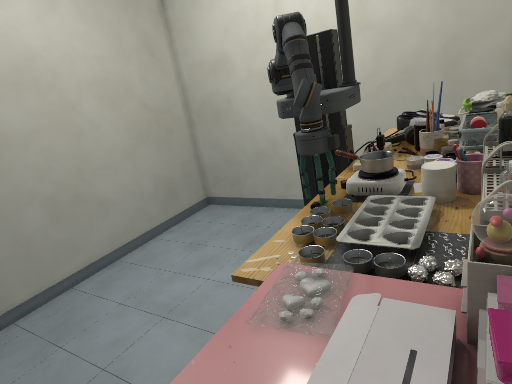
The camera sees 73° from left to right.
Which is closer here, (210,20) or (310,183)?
(310,183)

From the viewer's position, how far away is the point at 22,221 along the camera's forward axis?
7.253ft

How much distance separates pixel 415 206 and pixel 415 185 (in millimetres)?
238

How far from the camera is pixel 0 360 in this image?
72.49 inches

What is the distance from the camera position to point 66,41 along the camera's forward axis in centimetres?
242.3

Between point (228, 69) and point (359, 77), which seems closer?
point (359, 77)

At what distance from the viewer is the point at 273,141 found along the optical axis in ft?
9.865

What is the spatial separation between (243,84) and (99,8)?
4.022ft

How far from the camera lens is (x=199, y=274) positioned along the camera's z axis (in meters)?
2.316

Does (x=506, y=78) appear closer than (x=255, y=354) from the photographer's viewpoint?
No

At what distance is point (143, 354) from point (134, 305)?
47.7cm

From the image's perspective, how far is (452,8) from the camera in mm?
2037

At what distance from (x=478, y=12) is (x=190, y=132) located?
245.8cm

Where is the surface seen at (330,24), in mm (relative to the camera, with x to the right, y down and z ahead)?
(522, -1173, 2424)

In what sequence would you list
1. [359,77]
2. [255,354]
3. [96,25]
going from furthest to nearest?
[96,25] > [359,77] > [255,354]

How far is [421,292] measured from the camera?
0.562 m

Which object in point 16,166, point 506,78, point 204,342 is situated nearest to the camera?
point 204,342

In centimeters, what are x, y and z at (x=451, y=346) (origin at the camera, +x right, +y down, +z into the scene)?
(22.6, 17.9, 40.0)

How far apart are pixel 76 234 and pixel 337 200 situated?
7.086 ft

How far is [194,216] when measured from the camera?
11.235 feet

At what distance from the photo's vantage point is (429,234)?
0.767 meters

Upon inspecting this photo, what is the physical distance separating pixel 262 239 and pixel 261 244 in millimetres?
82

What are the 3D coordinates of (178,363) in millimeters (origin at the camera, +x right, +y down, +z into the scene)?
(-354, 783, 1580)
